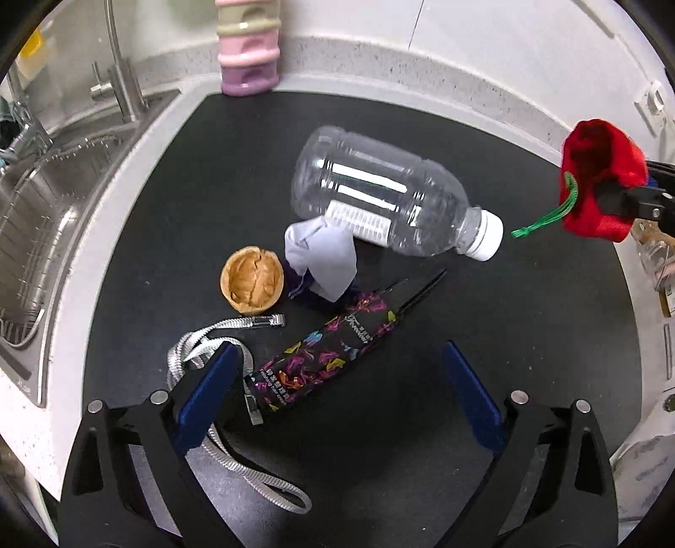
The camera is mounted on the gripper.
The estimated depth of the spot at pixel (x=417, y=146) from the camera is 226 mm.
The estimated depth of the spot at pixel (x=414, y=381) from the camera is 132 mm.
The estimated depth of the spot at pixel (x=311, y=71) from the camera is 280 mm.
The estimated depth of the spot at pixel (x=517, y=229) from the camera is 200 mm.
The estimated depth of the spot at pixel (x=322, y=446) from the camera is 111 mm.
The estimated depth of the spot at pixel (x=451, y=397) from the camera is 129 mm.
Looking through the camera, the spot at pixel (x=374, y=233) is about 140 mm away.
